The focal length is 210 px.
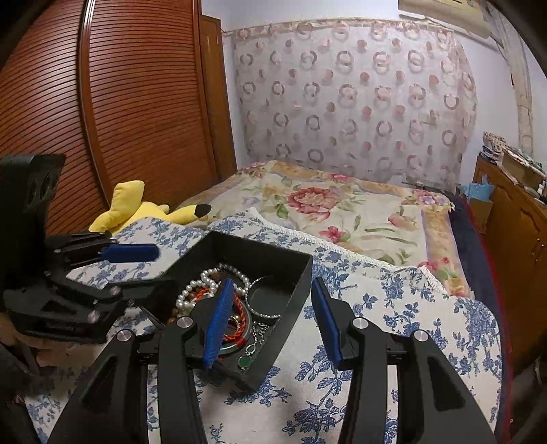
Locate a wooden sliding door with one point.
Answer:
[103,102]

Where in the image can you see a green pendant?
(244, 362)

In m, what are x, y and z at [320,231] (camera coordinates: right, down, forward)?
(0.185, 0.005, 0.795)

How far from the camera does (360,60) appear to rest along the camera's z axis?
122.5cm

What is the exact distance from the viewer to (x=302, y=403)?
13.0cm

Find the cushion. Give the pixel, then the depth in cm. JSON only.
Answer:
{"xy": [393, 307], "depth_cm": 19.6}

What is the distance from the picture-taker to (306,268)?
0.18 metres

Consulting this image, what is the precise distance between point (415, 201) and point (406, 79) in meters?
1.17

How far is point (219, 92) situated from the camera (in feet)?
5.54

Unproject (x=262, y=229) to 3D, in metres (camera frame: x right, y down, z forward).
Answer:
(-0.035, -0.005, 0.727)

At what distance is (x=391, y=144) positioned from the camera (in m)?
1.52

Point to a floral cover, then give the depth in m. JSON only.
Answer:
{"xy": [342, 211], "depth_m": 0.921}

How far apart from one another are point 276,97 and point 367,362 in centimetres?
214.2

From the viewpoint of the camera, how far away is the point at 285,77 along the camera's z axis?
1581 mm

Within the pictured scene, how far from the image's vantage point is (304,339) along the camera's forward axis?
0.18 metres

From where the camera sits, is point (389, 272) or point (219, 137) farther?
point (219, 137)

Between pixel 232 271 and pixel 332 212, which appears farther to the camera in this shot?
pixel 332 212

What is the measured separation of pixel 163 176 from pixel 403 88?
74.60 inches

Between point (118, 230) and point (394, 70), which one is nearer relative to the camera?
point (118, 230)

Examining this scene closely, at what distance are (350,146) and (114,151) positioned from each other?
1.78 m

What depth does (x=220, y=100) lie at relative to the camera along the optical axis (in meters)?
1.74
